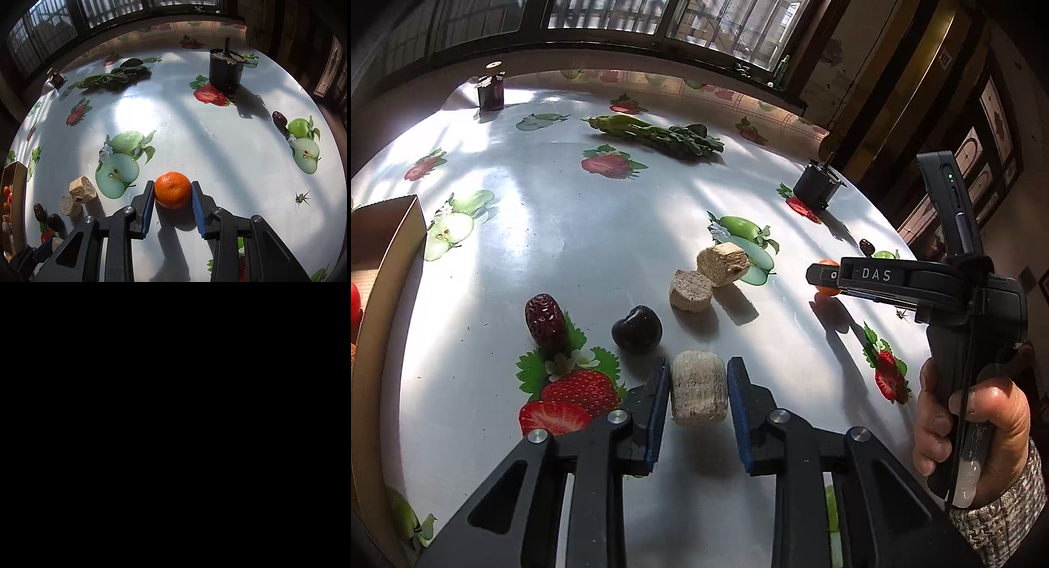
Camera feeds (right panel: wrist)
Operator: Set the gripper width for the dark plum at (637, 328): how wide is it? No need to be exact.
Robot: 1 in
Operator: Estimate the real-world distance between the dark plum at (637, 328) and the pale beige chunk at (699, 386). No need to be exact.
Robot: 2 in
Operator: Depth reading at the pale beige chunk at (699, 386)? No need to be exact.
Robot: 4 in
